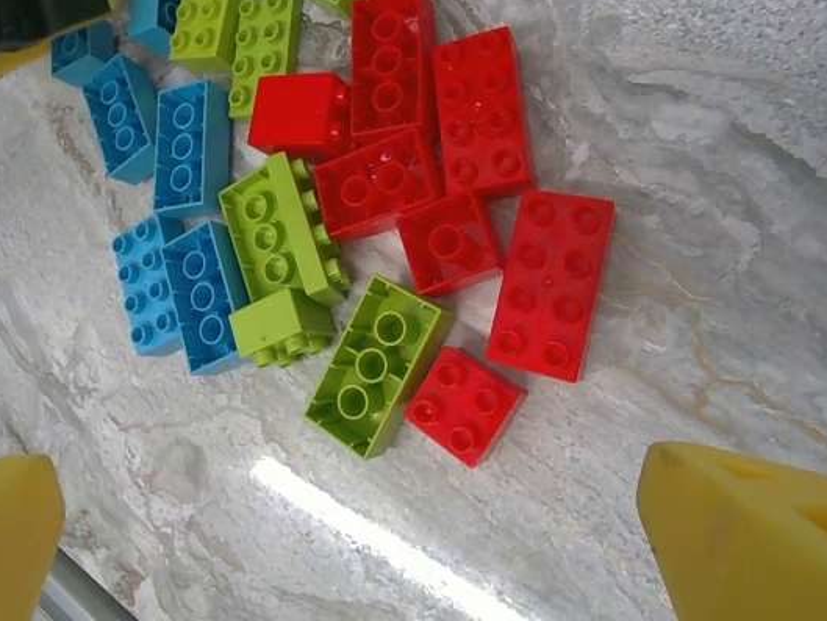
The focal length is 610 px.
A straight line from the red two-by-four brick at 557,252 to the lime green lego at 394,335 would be 3 inches long.
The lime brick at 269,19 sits 12 inches from the camera.
